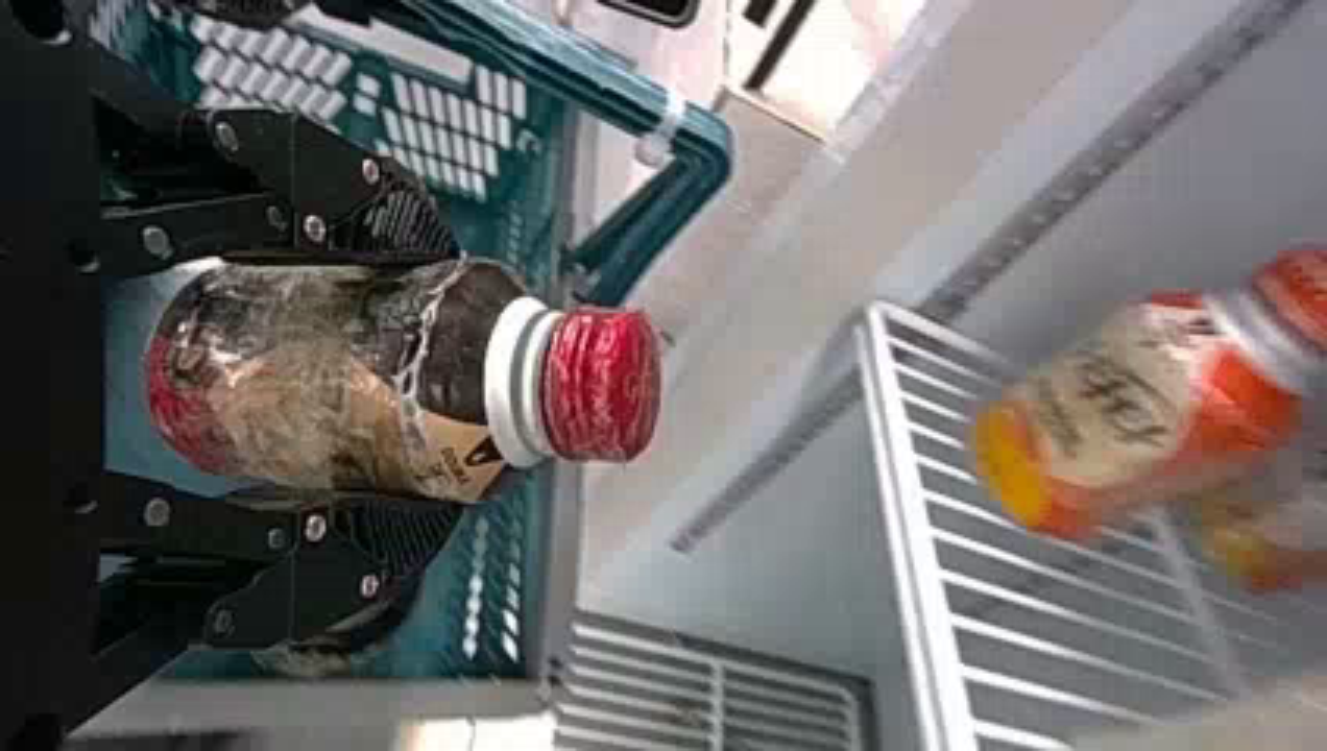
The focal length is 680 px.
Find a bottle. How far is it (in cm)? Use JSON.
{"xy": [348, 380], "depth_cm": 16.0}
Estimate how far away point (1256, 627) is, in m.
0.32
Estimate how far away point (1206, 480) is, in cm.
24.0
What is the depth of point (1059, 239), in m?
0.31
